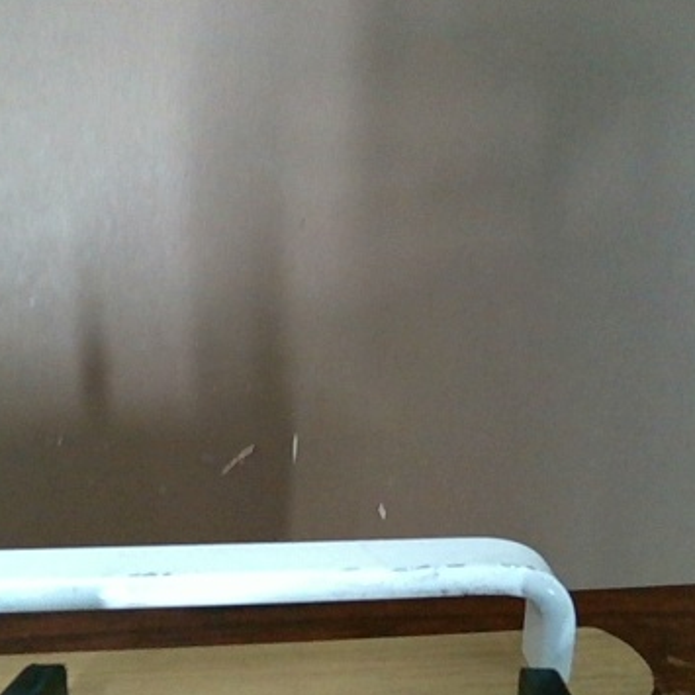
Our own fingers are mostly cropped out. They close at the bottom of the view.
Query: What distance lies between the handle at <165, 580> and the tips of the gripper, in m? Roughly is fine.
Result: 0.04 m
